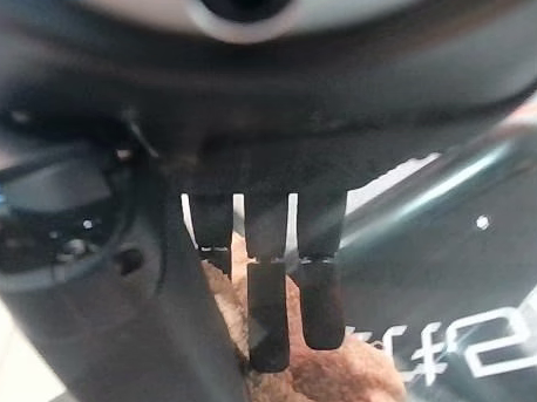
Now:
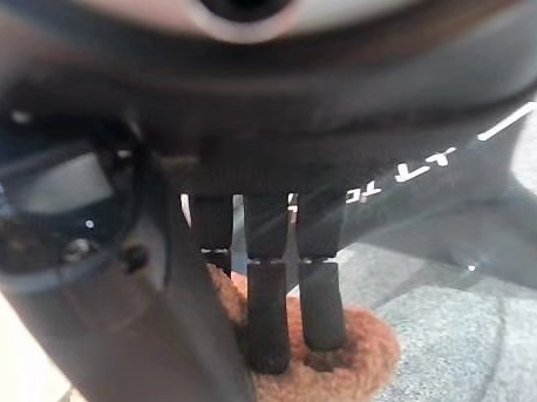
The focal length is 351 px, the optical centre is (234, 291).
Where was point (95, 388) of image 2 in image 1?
on the gripper
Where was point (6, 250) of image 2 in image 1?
on the gripper
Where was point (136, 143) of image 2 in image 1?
on the gripper
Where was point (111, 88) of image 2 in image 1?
on the gripper
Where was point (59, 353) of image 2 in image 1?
on the gripper
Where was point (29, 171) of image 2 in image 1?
on the gripper
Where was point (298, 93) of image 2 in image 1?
on the gripper
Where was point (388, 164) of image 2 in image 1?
on the gripper
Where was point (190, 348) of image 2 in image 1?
on the gripper
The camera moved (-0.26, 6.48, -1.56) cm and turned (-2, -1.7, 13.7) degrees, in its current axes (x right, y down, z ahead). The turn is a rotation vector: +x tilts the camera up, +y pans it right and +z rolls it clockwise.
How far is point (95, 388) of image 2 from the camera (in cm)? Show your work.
Same point in image 1: it moves with the camera, so can't triangulate
Depth ≈ 6.7 cm
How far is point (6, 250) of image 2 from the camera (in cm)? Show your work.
Same point in image 1: it moves with the camera, so can't triangulate
Depth ≈ 5.4 cm
